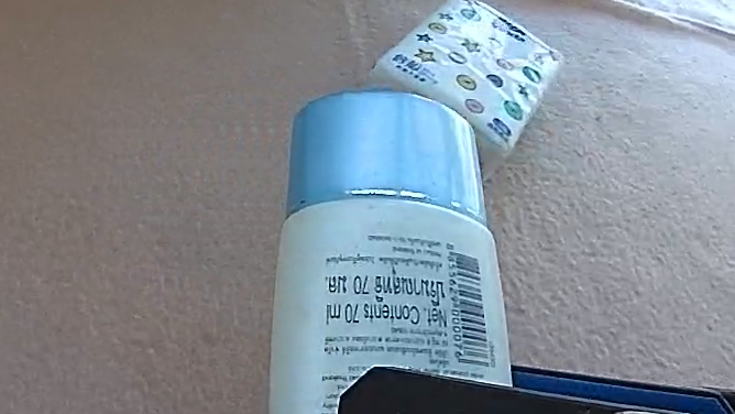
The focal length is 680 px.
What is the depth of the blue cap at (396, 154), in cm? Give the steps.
Real size ≈ 3.9 cm
Edges: (290, 149), (477, 158)
Size in the image = √((477 − 290)² + (158 − 149)²) = 187 px
Depth = focal length × real size ÷ size in the image = 680 × 3.9 ÷ 187 = 14.2 cm
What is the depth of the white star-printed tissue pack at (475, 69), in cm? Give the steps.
Real size ≈ 5.2 cm
Edges: (416, 28), (535, 111)
Size in the image = √((535 − 416)² + (111 − 28)²) = 145 px
Depth = focal length × real size ÷ size in the image = 680 × 5.2 ÷ 145 = 24.4 cm
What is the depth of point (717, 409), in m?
0.104
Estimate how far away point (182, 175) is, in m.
0.202
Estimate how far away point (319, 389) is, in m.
0.111
